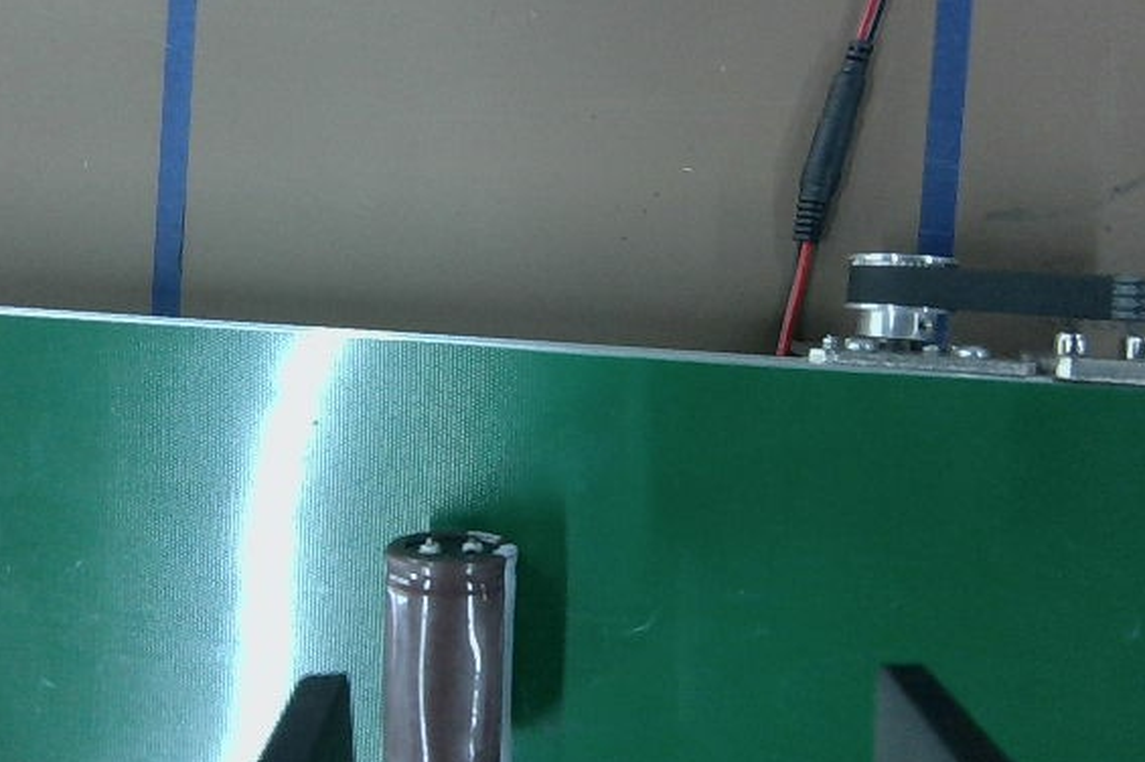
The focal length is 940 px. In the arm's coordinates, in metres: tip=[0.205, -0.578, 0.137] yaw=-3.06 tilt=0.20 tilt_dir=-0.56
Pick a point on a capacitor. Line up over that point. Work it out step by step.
Capacitor: at (448, 582)
Going straight down, the gripper lands at: (633, 605)
Error right in the picture ≈ -0.038 m
Error up in the picture ≈ 0.010 m
Picture right, in the arm's axes = (cos(yaw), sin(yaw)) = (cos(-3.06), sin(-3.06)) = (-0.997, -0.082)
Picture up, in the arm's axes = (-sin(yaw), cos(yaw)) = (0.082, -0.997)
Move = error right × picture right + error up × picture up = -0.038 × (-0.997, -0.082) + 0.010 × (0.082, -0.997) = (0.039, -0.007) m
Goal = tip + move = (0.205, -0.578) + (0.039, -0.007) = (0.244, -0.585) m
Length of the move = √(0.039² + (-0.007)²) = 0.040 m
Already lined up (within 0.02 m)? 0.040 ≥ 0.02, so no
